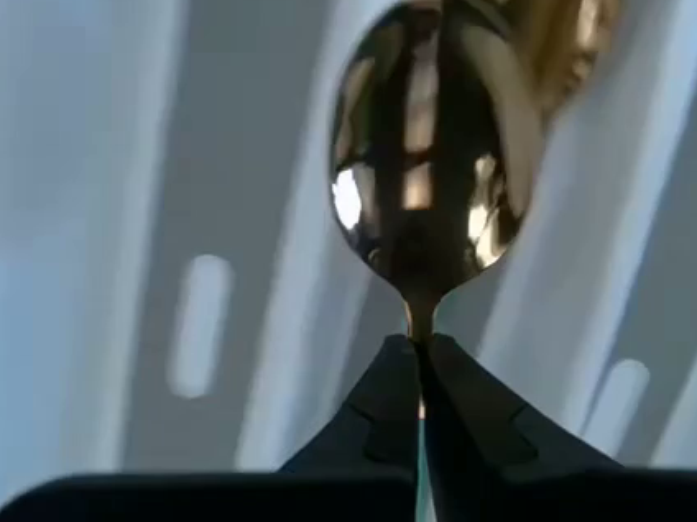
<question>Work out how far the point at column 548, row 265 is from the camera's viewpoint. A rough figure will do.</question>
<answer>approx. 6 inches</answer>
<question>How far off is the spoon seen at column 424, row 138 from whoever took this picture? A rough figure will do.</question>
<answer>approx. 4 inches</answer>
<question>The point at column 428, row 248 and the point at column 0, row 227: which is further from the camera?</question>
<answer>the point at column 0, row 227</answer>
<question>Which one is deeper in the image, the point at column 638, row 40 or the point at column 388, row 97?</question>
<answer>the point at column 638, row 40</answer>
